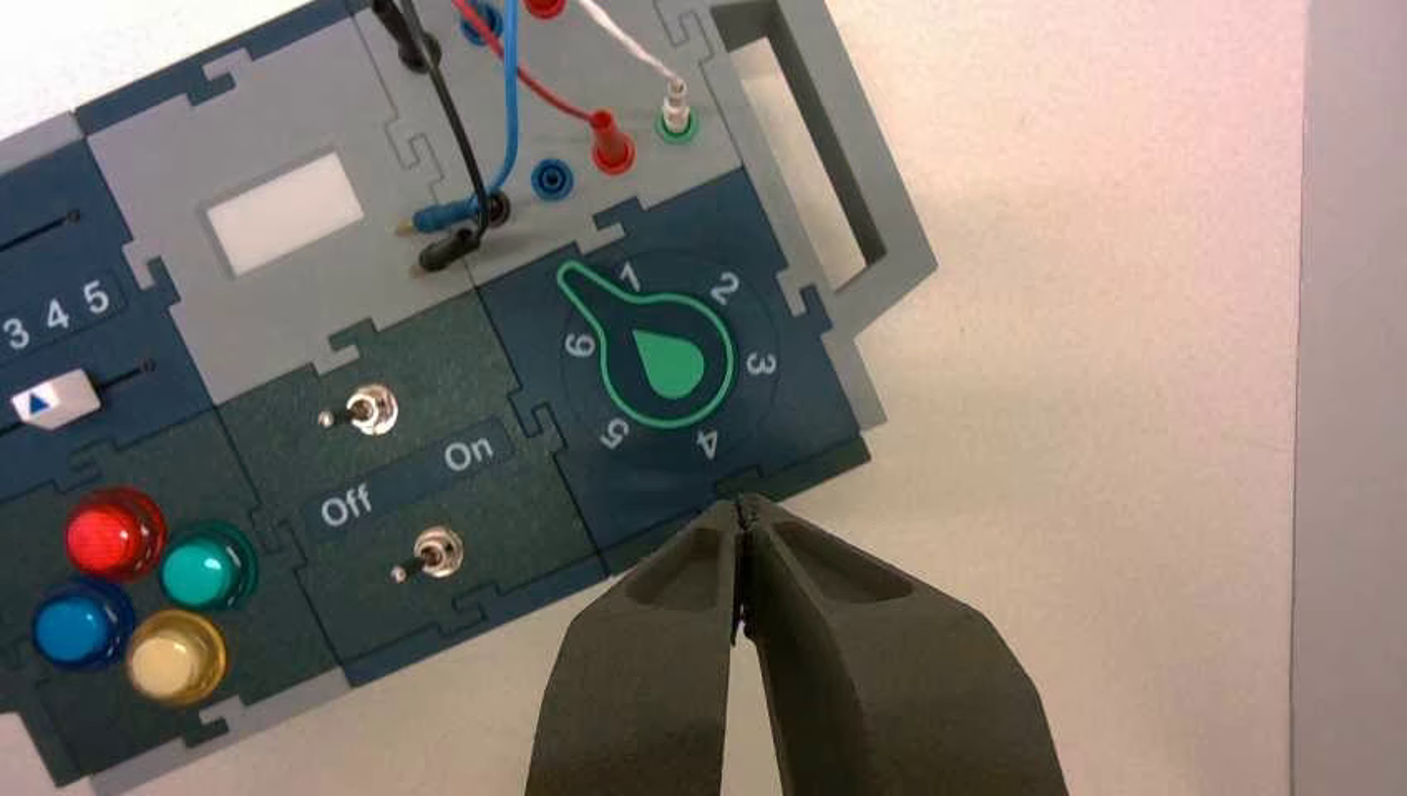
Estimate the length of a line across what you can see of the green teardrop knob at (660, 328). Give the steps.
True size ~ 3.8 cm
Edges: (597, 357), (710, 307)
Size in pixels = sqrt((710 - 597)**2 + (357 - 307)**2) = 124 px
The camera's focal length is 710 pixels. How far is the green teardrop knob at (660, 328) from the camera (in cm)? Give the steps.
Depth = focal length * true size / size in pixels = 710 * 3.8 / 124 = 21.8 cm
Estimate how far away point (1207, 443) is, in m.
0.326
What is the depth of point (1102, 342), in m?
0.323
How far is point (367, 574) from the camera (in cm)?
24.0
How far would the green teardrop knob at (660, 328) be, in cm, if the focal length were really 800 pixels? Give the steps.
Depth = focal length * true size / size in pixels = 800 * 3.8 / 124 = 24.5 cm
